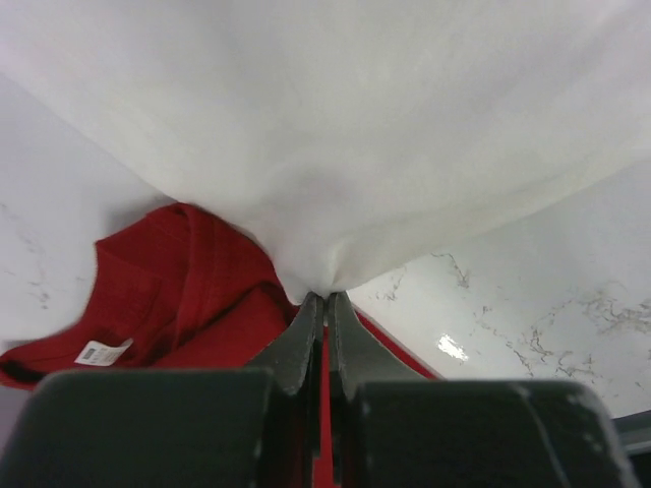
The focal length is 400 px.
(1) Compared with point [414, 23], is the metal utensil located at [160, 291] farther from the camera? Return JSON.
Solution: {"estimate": null}
